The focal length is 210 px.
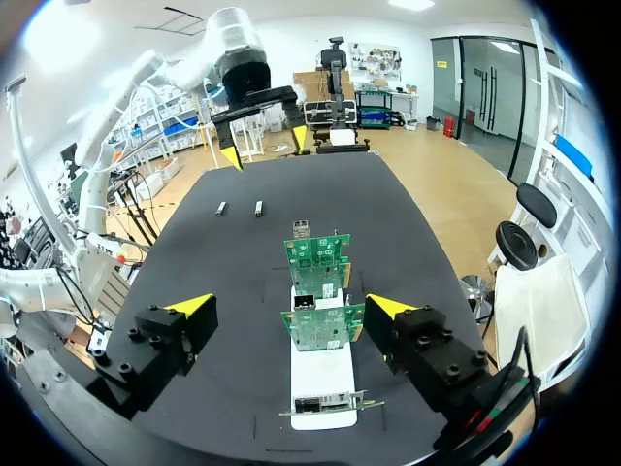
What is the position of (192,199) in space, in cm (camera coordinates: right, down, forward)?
(-33.8, -8.7, 59.4)

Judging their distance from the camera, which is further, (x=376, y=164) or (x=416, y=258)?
(x=376, y=164)

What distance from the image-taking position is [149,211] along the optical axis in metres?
2.140

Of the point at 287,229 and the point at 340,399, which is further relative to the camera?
the point at 287,229

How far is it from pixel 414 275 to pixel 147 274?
55.5cm

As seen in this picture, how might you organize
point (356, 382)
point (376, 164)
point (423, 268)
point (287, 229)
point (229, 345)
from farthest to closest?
point (376, 164), point (287, 229), point (423, 268), point (229, 345), point (356, 382)

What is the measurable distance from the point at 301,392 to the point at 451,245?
1.521m

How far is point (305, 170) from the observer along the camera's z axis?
628mm

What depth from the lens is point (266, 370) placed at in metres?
0.222

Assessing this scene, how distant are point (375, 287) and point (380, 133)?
3.497 m

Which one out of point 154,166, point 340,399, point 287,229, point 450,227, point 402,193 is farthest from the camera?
point 154,166

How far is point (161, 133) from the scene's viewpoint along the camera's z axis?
9.843 ft

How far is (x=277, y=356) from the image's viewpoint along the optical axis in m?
0.236

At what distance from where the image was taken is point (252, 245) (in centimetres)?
41.0

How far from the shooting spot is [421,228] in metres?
0.380

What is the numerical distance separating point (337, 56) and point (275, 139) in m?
1.687

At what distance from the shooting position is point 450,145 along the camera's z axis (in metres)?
2.612

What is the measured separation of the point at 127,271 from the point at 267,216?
42.67 inches

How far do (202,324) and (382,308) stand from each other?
85 mm

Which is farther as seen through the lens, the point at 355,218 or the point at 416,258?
the point at 355,218

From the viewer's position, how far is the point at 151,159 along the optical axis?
12.421 feet

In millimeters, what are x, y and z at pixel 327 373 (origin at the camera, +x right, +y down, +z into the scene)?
(37, 182, 204)

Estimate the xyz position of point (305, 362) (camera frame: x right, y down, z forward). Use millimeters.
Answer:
(9, 174, 220)
